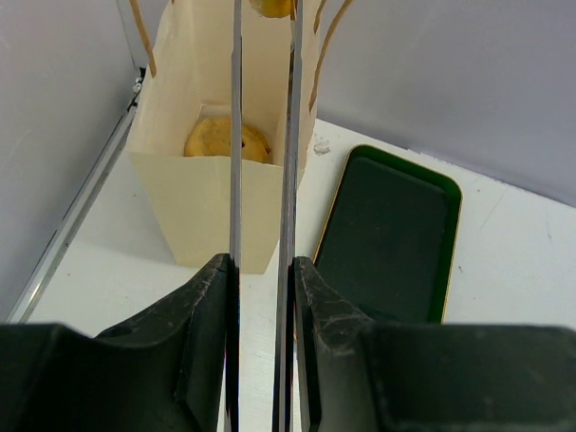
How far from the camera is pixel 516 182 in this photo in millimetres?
607

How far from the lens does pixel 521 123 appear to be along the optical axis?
50.4 centimetres

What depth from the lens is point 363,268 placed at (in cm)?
50.5

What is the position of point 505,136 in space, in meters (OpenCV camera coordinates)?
(0.305, -0.112, 0.529)

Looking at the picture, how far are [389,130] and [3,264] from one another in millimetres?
547

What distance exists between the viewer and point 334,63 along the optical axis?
0.500 meters

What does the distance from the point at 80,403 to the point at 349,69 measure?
1.713 feet

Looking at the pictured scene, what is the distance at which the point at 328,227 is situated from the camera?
1.703 feet

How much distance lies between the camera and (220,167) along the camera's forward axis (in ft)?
0.784

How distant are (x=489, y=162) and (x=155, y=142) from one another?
508 mm

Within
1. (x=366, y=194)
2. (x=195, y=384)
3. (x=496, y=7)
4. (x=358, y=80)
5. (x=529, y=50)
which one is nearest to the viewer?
(x=195, y=384)

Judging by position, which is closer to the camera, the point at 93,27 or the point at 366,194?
the point at 93,27

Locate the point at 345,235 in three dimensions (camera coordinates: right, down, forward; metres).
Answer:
(0.080, 0.028, 0.519)

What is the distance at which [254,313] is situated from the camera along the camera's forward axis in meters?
0.460

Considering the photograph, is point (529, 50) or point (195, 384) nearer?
point (195, 384)

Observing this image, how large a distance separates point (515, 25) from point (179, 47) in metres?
0.343

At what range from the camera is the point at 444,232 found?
0.548m

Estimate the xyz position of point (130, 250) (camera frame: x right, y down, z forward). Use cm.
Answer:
(-19.9, 4.3, 46.3)

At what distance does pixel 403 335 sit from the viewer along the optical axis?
1.31 inches

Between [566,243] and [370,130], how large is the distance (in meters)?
0.351

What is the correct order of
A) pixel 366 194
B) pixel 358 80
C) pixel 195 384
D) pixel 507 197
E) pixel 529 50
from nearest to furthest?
pixel 195 384 < pixel 529 50 < pixel 358 80 < pixel 366 194 < pixel 507 197

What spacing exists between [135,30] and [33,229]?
0.303 metres

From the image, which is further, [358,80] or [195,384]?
[358,80]
